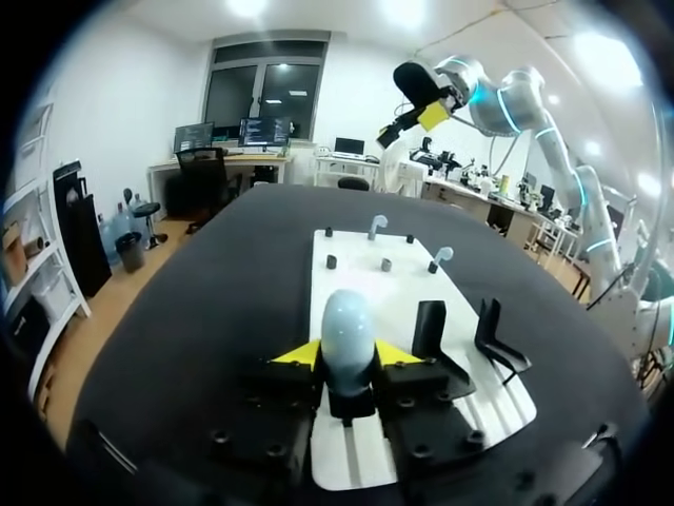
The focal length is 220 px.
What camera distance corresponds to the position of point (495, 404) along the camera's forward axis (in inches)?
3.92

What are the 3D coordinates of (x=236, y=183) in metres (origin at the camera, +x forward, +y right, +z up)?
(1.607, -0.918, 0.612)

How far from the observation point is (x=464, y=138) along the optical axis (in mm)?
2295

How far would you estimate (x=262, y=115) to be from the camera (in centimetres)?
223.5

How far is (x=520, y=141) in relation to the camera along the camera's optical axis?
231.6 cm

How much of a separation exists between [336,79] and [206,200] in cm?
201.8

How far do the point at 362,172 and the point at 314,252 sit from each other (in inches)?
82.93

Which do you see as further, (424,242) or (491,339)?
(424,242)

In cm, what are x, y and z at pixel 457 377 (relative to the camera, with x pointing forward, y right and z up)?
(9.4, 5.8, -6.3)

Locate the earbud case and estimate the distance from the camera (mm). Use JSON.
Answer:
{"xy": [348, 329], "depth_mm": 87}

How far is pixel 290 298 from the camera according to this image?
187 mm

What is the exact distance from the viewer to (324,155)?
2.047 meters

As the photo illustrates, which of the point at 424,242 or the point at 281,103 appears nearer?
the point at 424,242

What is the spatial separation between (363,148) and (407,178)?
1399 mm

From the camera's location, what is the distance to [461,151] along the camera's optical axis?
237.8 centimetres

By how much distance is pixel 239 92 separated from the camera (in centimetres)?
201.4

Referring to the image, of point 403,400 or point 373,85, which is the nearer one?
point 403,400

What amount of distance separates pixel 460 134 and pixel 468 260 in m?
2.836
